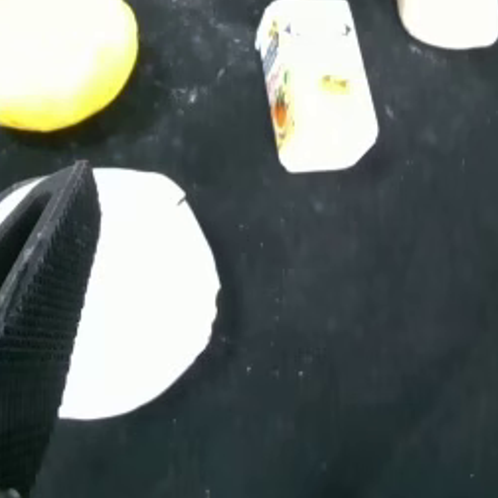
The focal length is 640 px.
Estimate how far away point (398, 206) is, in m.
0.342
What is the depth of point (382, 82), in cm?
36.8
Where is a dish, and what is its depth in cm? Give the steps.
Location: (137, 317)
Endpoints: (130, 411), (163, 176)
Apparent span = √((163 - 130)² + (411 - 176)²) = 237 px
Real span ≈ 10.2 cm
Distance from the camera = focal length × real span / apparent span = 640 × 10.2 / 237 = 27.5 cm
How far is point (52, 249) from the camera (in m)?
0.098
